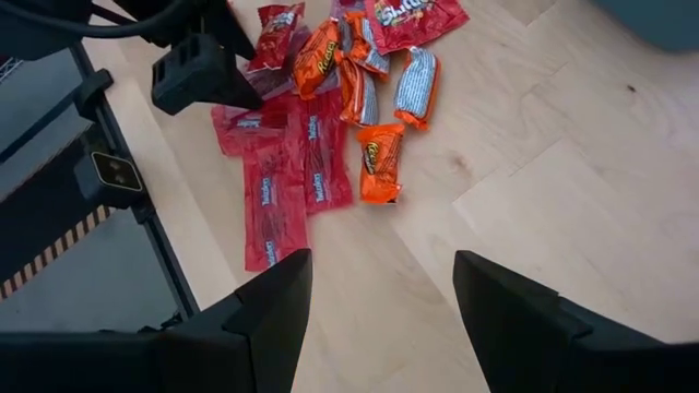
Which vertical image direction gets the gripper out of the way of the small red packet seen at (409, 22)?
[a] up [b] down

[b] down

To line up with the small red packet, does the gripper go right or left?
[a] right [b] left

[a] right

To get the small red packet over to the teal bin seen at (661, 20), would it have to go right or left in the image?
[a] right [b] left

[a] right

